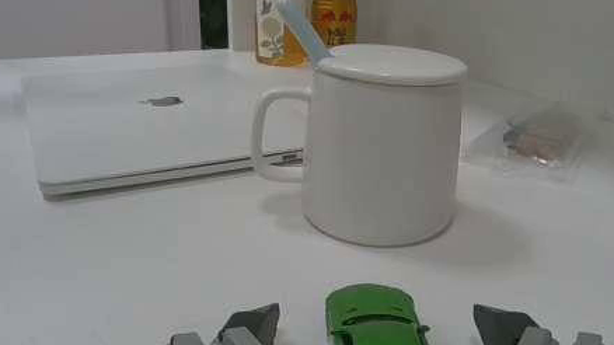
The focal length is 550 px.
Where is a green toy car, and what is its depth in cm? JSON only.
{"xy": [374, 327], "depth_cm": 20.0}
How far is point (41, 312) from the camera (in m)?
0.23
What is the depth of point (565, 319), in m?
0.25
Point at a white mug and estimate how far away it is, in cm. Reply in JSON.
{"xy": [377, 176], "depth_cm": 28.9}
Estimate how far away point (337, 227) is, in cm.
30.6
